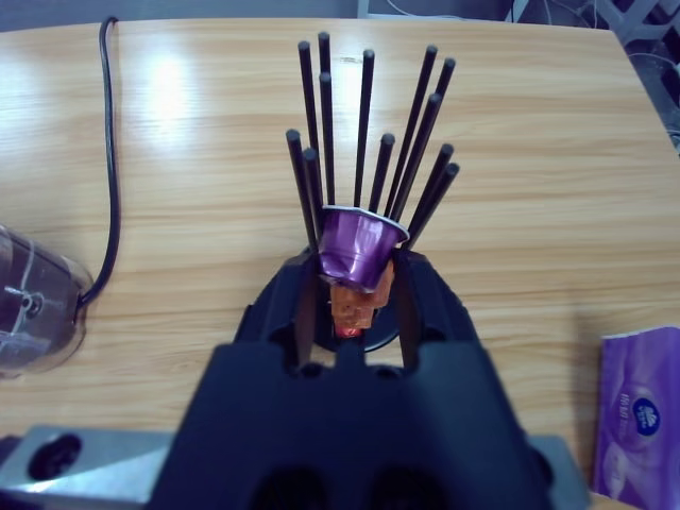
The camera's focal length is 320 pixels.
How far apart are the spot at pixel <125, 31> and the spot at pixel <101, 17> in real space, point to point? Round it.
approximately 176 centimetres

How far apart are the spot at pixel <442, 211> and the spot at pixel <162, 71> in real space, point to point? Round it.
approximately 35 centimetres

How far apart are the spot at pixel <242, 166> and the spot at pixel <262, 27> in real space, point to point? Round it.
approximately 21 centimetres

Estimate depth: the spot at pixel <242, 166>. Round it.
approximately 32 centimetres

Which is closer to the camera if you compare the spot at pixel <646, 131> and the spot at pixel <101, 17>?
the spot at pixel <646, 131>

